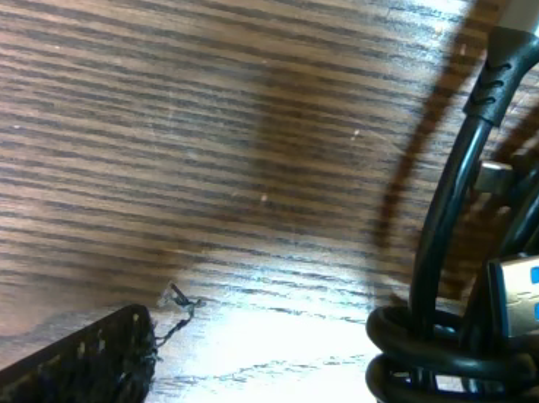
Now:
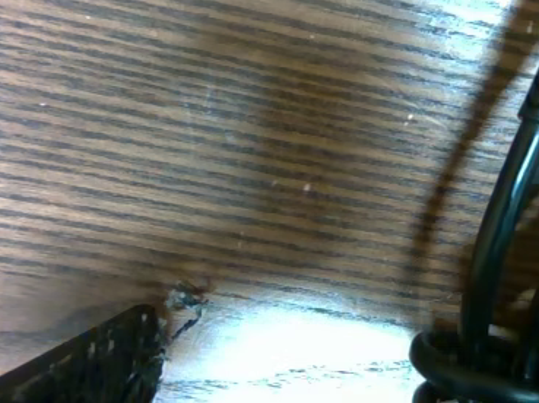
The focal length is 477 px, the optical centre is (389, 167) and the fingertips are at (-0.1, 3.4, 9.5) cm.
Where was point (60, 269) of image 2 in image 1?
[37, 277]
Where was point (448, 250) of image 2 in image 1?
[397, 253]
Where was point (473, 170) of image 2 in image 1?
[417, 179]
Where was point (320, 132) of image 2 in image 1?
[274, 147]
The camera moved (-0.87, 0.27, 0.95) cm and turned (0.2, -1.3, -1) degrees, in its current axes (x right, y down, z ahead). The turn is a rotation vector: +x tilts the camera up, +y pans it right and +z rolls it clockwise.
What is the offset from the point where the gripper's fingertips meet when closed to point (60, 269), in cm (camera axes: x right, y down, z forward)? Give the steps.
Same point in image 1: (37, 277)
Lens distortion: small
With the camera's turn undone = (37, 277) rotated by (-0.2, 1.3, 1) degrees = (51, 271)
Disparity in x = 51 − 60 = -9 px, too small to triangulate
Depth by eye ≈ 9.5 cm
Right of the camera = (x − centre x) × depth ÷ focal length = (60 − 389) × 9.5 ÷ 477 = -6.6 cm
Down from the camera = (y − centre y) × depth ÷ focal length = (269 − 167) × 9.5 ÷ 477 = 2.0 cm
Offset = (right, down, depth) − fingertips = (-6.6, 2.0, 9.5) − (-0.1, 3.4, 9.5) = (-6.5, -1.4, 0.0) cm
Would closing now pinch that exact spot? no
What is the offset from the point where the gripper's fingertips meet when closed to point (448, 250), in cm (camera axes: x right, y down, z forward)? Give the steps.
Same point in image 1: (397, 253)
Lens distortion: small
With the camera's turn undone = (397, 253) rotated by (-0.2, 1.3, 1) degrees = (406, 255)
Disparity in x = 406 − 448 = -42 px
Pixels from centre = 406 − 389 = 17 px
Depth = (focal length × move right − pixels from centre × move ahead) ÷ disparity = (477 × (-0.87) − 17 × 0.95) ÷ (-42) = (-414.99 − 16.15) ÷ (-42) = -431.14 ÷ (-42) = 10.3 cm
Right of the camera = (x − centre x) × depth ÷ focal length = (448 − 389) × 10.3 ÷ 477 = 1.3 cm
Down from the camera = (y − centre y) × depth ÷ focal length = (250 − 167) × 10.3 ÷ 477 = 1.8 cm
Offset = (right, down, depth) − fingertips = (1.3, 1.8, 10.3) − (-0.1, 3.4, 9.5) = (1.4, -1.6, 0.8) cm
Would closing now pinch that exact spot? maybe
